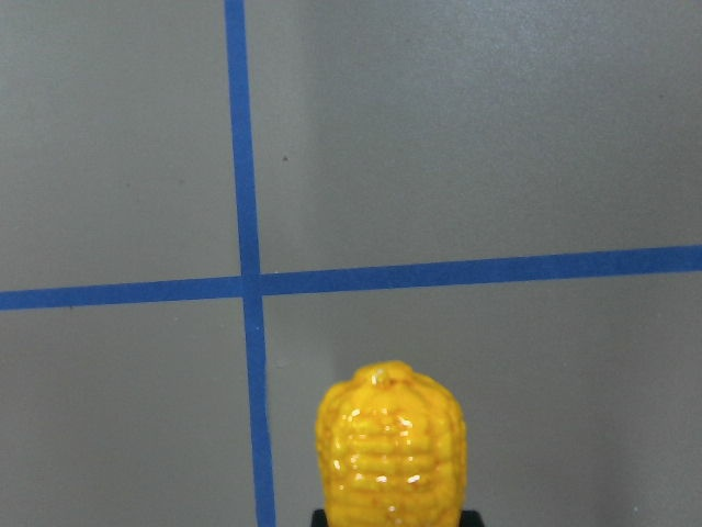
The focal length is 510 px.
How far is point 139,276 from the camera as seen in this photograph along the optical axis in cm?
25.9

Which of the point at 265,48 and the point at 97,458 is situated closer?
the point at 265,48

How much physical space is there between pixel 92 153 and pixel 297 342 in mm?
146

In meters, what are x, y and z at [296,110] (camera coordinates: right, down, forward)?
(-0.026, -0.071, 0.237)

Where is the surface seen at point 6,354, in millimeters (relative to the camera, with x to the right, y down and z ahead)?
(-192, 51, 280)

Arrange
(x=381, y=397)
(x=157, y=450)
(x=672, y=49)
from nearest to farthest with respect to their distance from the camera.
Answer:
(x=381, y=397) → (x=672, y=49) → (x=157, y=450)

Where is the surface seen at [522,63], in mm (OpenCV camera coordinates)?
(73, -85, 215)

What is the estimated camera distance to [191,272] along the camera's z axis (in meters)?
0.253

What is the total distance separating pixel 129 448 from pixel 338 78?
21.5 centimetres

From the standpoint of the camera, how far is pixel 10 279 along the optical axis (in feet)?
0.913

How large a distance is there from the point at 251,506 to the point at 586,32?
264 millimetres

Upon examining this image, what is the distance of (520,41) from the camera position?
215 millimetres

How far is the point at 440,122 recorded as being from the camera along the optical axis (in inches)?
8.80

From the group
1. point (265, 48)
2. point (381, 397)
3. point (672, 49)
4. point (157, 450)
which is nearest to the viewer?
point (381, 397)

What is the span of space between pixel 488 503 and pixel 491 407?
43 millimetres

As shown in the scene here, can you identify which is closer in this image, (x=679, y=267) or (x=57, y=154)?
(x=679, y=267)

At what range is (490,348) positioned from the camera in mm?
222

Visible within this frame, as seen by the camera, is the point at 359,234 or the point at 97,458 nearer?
the point at 359,234

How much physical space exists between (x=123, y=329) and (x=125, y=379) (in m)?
0.026

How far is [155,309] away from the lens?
258 mm

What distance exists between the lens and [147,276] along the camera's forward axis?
258mm

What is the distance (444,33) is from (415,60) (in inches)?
0.67

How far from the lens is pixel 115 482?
0.268 m
